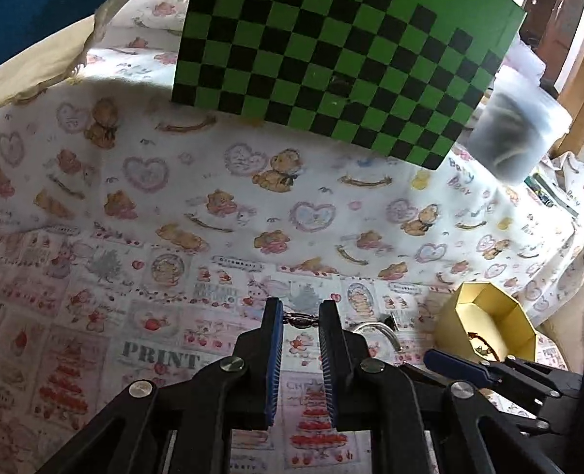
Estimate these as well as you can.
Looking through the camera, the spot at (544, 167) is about 13.2 in away.
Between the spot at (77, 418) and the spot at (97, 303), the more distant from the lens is the spot at (97, 303).
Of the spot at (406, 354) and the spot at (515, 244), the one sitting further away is the spot at (515, 244).
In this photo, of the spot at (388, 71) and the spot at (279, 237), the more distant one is the spot at (279, 237).
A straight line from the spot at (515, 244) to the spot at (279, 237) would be 10.8 in long.
